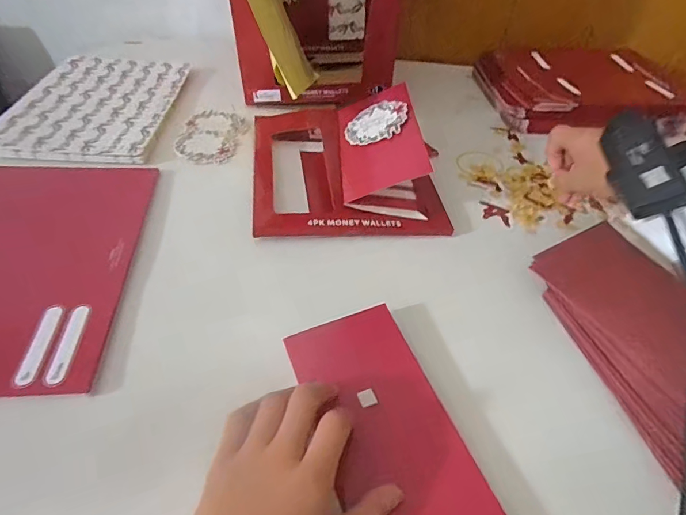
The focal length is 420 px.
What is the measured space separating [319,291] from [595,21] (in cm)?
71.5

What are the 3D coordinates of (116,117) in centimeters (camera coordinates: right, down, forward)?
(-28.1, -17.2, 49.4)

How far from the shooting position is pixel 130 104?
52.0cm

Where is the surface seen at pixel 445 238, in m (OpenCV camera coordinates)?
(0.099, -0.019, 0.414)

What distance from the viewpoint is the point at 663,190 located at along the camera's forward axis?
27.5 cm

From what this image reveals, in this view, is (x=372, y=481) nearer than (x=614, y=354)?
Yes

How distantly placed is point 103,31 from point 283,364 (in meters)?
0.701

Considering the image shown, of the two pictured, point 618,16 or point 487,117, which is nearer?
point 487,117

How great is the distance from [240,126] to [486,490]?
465mm

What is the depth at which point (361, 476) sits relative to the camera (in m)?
0.256

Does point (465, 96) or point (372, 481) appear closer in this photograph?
point (372, 481)

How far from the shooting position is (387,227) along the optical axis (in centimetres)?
40.7

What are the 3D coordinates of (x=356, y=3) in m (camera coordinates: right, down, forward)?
(0.019, -0.395, 0.652)

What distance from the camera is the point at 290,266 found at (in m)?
0.364

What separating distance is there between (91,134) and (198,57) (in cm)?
34.3

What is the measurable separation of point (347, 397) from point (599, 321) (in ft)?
0.668

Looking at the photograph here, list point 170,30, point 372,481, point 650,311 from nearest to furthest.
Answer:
point 372,481 < point 650,311 < point 170,30

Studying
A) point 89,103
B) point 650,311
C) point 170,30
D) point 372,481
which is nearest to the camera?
point 372,481

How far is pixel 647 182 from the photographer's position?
0.280 m

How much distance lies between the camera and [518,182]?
19.75 inches

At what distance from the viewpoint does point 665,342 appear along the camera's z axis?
305 mm

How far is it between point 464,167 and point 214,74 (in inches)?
15.38

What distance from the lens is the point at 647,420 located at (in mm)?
294
